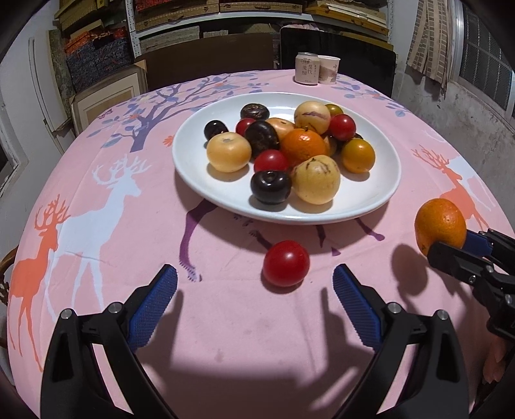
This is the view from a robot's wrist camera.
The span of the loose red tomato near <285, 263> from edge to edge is 3.0cm.
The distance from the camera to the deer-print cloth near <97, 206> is 18.0cm.
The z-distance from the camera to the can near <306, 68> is 39.7cm.
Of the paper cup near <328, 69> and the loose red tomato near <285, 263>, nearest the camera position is the loose red tomato.
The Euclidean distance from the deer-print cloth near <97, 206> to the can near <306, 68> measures 52.9cm.
